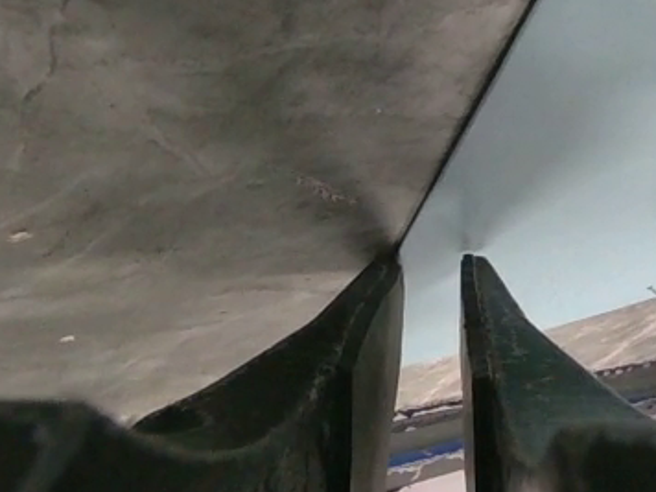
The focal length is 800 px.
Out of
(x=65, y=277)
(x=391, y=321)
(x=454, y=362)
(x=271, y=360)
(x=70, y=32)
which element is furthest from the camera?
(x=454, y=362)

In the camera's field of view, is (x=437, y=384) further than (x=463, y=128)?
Yes

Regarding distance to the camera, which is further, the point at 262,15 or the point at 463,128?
the point at 463,128

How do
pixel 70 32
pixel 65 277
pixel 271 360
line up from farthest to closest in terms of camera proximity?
pixel 65 277 → pixel 271 360 → pixel 70 32

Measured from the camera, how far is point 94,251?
11.5 cm

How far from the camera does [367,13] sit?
8.5 centimetres

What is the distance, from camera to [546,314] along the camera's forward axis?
0.217 meters

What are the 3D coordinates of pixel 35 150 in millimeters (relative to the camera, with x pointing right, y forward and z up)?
(-31, 92, 11)

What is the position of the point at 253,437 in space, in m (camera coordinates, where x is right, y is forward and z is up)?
(-0.006, 0.070, -0.016)

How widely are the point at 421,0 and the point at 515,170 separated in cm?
5.1

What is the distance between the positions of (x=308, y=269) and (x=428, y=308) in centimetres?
4.7

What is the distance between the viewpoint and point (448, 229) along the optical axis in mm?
144

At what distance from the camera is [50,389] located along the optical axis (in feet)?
0.513

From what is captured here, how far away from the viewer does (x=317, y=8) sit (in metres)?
0.083

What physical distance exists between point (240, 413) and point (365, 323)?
0.034m

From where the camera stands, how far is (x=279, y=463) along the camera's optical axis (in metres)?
0.062

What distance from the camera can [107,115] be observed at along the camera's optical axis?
0.089 meters

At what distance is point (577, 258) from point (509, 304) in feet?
0.247

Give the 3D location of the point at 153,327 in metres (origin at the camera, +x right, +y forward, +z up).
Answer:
(-0.029, 0.145, -0.014)

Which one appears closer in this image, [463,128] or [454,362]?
[463,128]

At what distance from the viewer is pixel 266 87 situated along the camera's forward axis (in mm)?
93

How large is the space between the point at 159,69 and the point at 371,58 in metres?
0.024

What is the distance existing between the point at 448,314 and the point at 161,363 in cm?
6.6
